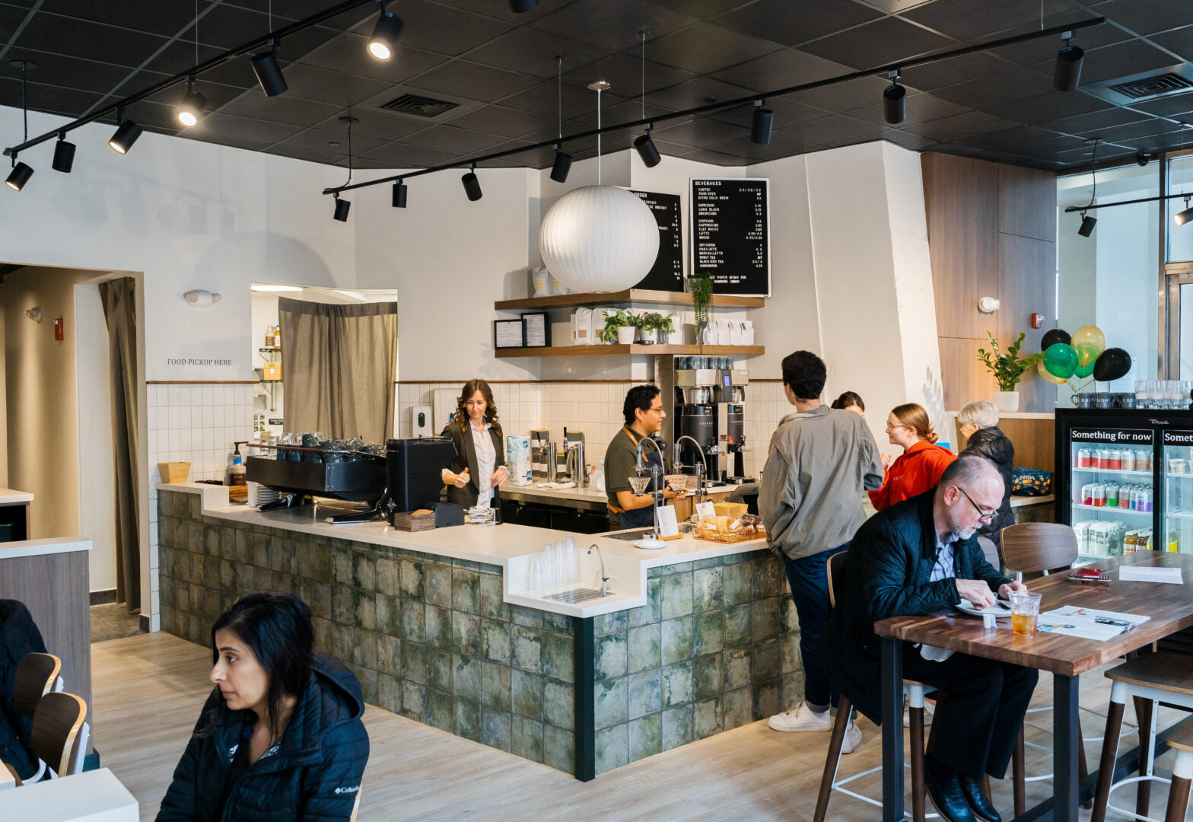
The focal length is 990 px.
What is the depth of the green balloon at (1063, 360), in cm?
703.1
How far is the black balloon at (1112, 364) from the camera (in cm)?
696.1
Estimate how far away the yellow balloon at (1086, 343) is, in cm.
710.2
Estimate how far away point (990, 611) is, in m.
2.99
